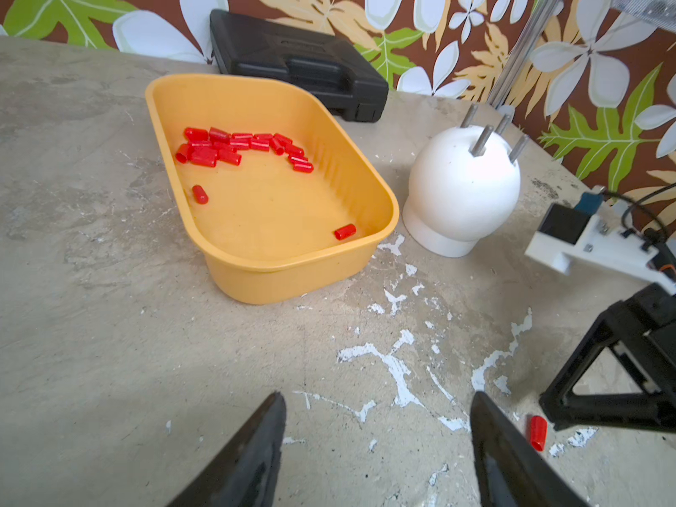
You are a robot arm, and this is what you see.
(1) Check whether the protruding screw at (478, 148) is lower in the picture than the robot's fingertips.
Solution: no
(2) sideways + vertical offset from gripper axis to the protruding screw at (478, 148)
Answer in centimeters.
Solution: right: 9.0, then up: 4.7
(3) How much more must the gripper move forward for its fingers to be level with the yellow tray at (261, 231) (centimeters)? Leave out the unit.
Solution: 18.4
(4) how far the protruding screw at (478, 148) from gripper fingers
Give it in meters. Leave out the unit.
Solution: 0.234
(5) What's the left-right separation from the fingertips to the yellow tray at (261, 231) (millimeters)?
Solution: left: 113
